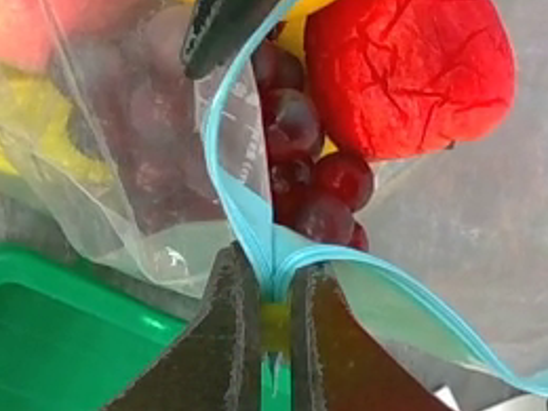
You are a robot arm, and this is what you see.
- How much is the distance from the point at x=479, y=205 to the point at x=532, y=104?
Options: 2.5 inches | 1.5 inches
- 2.5 inches
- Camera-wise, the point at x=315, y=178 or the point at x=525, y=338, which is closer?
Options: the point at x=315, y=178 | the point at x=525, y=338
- the point at x=315, y=178
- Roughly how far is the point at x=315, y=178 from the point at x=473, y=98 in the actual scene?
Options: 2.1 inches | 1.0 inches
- 2.1 inches
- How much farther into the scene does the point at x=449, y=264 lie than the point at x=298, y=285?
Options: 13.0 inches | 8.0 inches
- 13.0 inches
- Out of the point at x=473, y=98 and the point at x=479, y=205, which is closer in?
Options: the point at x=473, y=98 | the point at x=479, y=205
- the point at x=473, y=98
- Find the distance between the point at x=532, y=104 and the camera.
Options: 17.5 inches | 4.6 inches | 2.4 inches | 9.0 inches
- 17.5 inches
